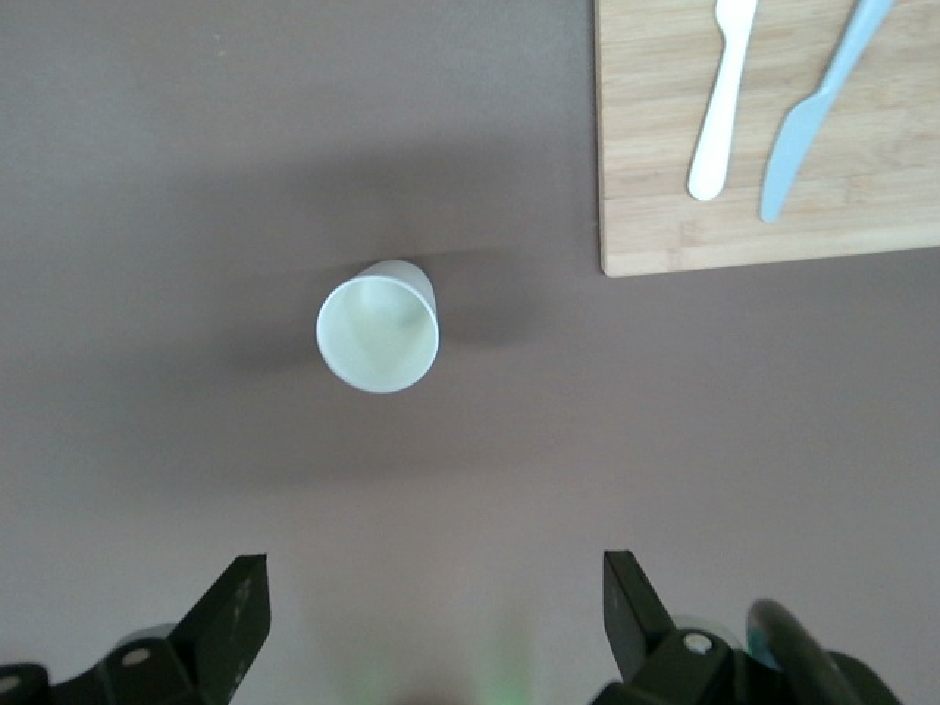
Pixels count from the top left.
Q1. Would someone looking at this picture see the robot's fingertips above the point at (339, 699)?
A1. Yes.

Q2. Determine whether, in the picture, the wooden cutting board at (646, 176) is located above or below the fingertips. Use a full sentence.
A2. In the picture, the wooden cutting board at (646, 176) is above the fingertips.

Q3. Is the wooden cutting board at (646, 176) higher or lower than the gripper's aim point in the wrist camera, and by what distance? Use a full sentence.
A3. The tool-frame vertical offset from the gripper line to the wooden cutting board at (646, 176) comes out to 6.0 inches up.

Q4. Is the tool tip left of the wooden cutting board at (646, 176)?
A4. yes

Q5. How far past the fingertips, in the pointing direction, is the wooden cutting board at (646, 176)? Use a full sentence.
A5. Only counting the approach direction, the wooden cutting board at (646, 176) is forward of the fingertip plane by 9.0 inches.

